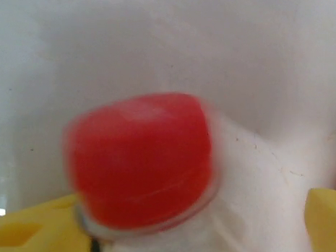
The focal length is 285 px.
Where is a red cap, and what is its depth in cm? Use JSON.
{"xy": [139, 155], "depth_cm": 7.6}
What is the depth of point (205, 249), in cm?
9.8
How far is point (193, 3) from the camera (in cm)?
9.0
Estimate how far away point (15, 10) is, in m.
0.075
